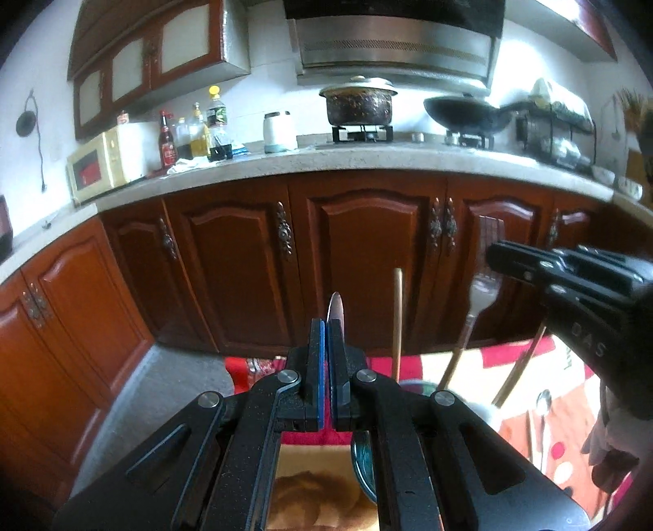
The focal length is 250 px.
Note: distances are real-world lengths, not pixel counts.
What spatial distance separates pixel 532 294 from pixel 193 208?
115.8 centimetres

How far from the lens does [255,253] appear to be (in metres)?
0.705

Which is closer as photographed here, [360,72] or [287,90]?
[360,72]

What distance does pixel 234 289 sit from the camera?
0.783 metres

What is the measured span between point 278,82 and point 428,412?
1.235 m

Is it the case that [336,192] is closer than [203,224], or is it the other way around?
[336,192]

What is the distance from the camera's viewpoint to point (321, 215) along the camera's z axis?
2.070 ft

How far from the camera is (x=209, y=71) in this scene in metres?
0.703

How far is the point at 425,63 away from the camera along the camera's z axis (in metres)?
0.743

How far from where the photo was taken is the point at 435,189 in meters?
0.558

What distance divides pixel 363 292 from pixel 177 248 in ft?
1.992

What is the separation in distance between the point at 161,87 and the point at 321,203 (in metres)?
0.905

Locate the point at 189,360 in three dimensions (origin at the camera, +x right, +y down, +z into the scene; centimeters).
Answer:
(-62.5, 43.5, 101.5)

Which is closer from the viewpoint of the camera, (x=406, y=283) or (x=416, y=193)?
(x=416, y=193)

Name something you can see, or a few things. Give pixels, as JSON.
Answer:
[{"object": "fork", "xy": [484, 286]}]

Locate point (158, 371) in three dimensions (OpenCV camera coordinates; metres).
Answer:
(-0.779, 0.492, 0.942)

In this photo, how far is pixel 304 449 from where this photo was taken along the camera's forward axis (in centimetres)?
26.0

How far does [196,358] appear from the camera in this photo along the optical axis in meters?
1.025
